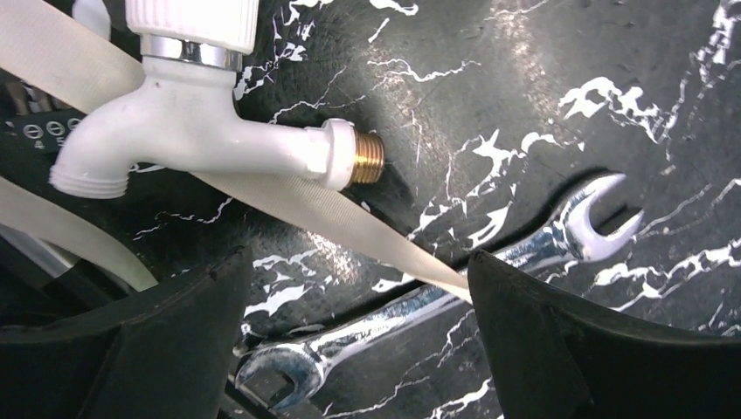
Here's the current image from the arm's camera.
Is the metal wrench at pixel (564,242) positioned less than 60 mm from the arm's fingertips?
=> no
